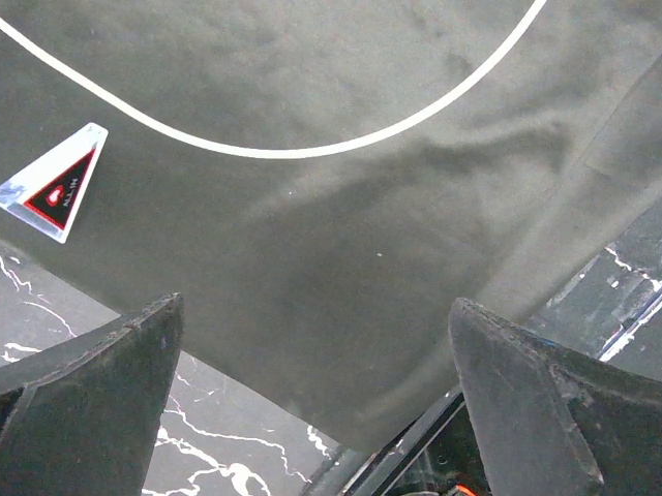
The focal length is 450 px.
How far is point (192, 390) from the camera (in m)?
0.282
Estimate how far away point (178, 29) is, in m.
0.226
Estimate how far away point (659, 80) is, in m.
0.223
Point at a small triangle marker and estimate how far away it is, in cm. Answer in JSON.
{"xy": [38, 195], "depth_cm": 20.9}
